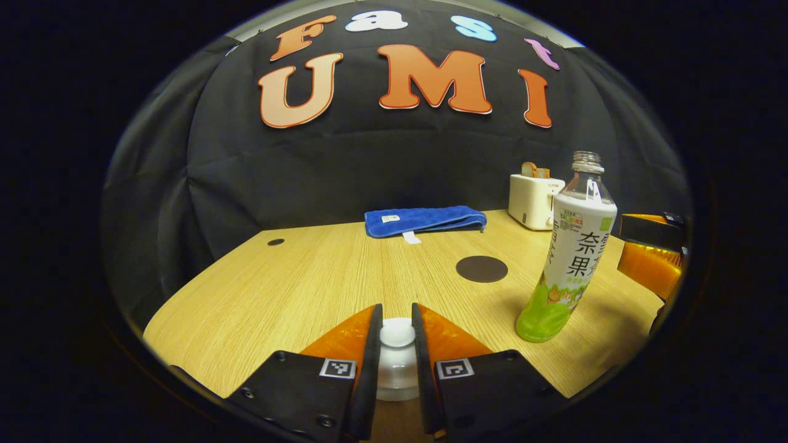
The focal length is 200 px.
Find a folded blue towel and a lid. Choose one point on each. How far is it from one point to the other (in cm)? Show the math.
Folded blue towel: at (425, 220), depth ≈ 56.8 cm
Lid: at (397, 334), depth ≈ 10.5 cm
Offset in the image plane ≈ 12.6 cm
Depth offset = 56.8 - 10.5 = 46.3 cm
Straight-line distance = √(offset in the image plane² + depth offset²) = √(12.6² + 46.3²) = 48.0 cm
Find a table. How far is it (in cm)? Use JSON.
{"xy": [308, 283], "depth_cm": 31.9}
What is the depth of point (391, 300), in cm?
26.9
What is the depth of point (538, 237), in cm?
42.3
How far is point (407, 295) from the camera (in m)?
0.279
